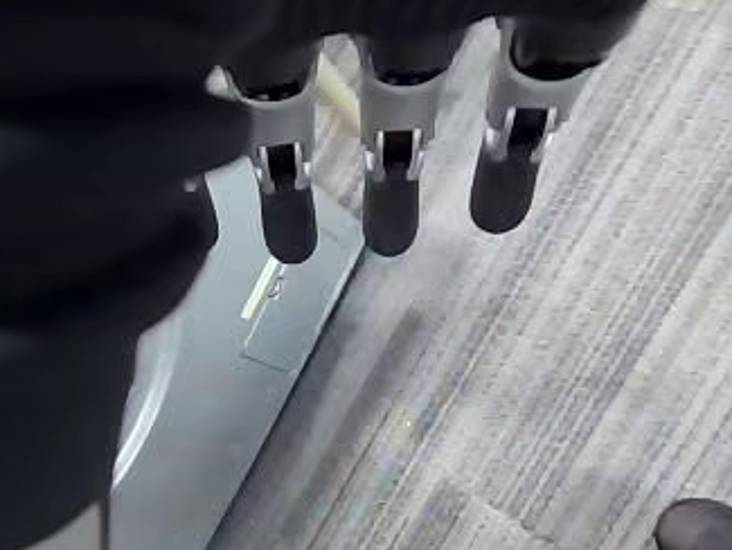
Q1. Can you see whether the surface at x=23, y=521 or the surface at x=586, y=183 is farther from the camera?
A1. The surface at x=586, y=183.

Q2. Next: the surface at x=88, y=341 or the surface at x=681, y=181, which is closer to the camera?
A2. The surface at x=88, y=341.

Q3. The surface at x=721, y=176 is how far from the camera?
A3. 621 millimetres.

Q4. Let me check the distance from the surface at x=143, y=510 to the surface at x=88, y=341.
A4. 582 millimetres.

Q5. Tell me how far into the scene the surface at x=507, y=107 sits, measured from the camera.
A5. 149 millimetres.

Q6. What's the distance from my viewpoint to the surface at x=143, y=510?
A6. 578 millimetres.

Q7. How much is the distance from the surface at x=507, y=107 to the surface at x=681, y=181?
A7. 535 millimetres.

